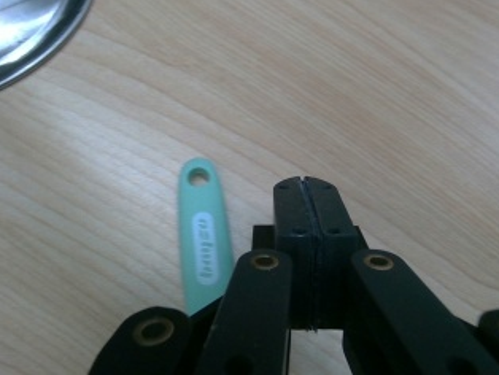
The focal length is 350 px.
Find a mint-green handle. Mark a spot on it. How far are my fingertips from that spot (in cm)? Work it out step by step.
Where the fingertips would meet: pixel (299, 204), depth ~ 11.2 cm
Mint-green handle: pixel (201, 232), depth ~ 12.0 cm
Ahead = object depth - fingertip depth = 12.0 - 11.2 = 0.8 cm
Right of the fingertips ~ -3.4 cm
Down from the fingertips ~ 1.0 cm
Distance = sqrt(ahead**2 + right**2 + down**2) = sqrt(0.8**2 + (-3.4)**2 + 1.0**2) = 3.6 cm
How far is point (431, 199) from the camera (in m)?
0.143
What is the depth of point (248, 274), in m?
0.068
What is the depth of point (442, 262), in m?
0.134
